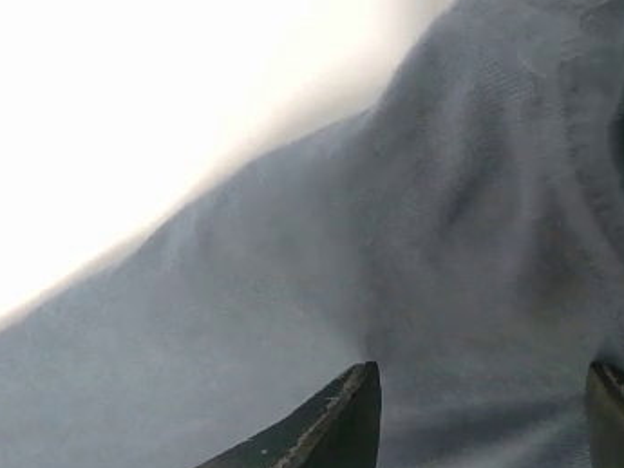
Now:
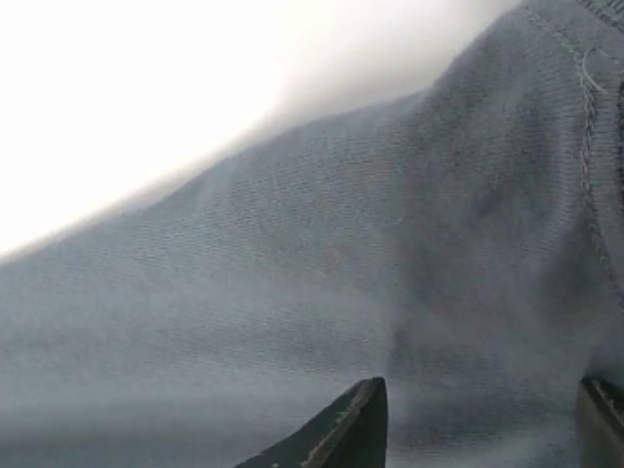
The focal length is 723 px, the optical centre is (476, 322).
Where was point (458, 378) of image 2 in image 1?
[447, 388]
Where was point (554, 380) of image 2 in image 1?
[545, 381]
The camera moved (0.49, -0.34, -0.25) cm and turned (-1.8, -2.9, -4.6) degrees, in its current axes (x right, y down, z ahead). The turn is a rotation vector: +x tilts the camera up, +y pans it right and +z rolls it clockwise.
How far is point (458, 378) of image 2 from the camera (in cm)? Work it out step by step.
Same point in image 1: (447, 388)
Lens distortion: small
Corrected for the turn = (447, 388) rotated by (1.8, 2.9, 4.6) degrees = (479, 364)
Shift in x = 479 - 458 = 21 px
Pixels from centre = 479 - 476 = 3 px
Depth = (focal length × move right - pixels from centre × move ahead) / shift = (723 × 0.49 - 3 × (-0.25)) / 21 = (354.27 - (-0.75)) / 21 = 355.02 / 21 = 16.9 cm
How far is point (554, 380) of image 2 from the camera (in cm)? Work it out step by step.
Same point in image 1: (545, 381)
Lens distortion: small
Corrected for the turn = (545, 381) rotated by (1.8, 2.9, 4.6) degrees = (578, 365)
Shift in x = 578 - 554 = 24 px
Pixels from centre = 578 - 476 = 102 px
Depth = (focal length × move right - pixels from centre × move ahead) / shift = (723 × 0.49 - 102 × (-0.25)) / 24 = (354.27 - (-25.5)) / 24 = 379.77 / 24 = 15.8 cm
